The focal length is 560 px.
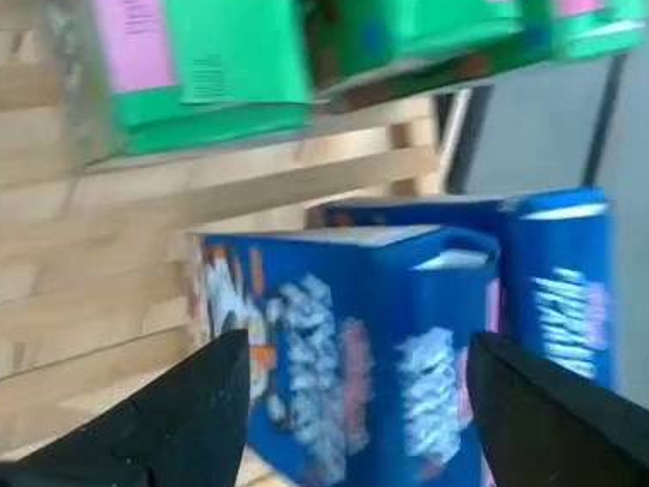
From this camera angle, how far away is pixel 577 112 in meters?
1.90

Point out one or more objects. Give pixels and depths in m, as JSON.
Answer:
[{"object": "blue box", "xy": [379, 376], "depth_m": 0.133}]

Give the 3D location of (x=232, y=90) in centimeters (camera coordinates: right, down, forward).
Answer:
(-1.7, -2.8, 10.0)

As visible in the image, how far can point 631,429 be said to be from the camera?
67 millimetres

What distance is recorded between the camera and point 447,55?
14.5 centimetres

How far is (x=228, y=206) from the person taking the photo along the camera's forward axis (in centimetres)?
23.1

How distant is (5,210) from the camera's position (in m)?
0.19

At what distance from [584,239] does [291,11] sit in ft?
0.30

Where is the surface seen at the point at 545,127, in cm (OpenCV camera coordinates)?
(71.7, -37.5, 183.0)

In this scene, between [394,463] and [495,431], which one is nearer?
[495,431]

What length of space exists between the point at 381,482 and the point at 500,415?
0.177ft

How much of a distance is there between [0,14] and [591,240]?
0.20 meters

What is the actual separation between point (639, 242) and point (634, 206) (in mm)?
141

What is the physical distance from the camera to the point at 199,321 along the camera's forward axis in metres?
0.22

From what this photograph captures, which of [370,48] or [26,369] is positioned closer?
[370,48]

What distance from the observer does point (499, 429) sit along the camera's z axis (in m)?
0.09

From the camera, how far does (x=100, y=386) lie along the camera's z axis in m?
0.21

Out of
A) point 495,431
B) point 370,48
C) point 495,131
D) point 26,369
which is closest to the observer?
point 495,431
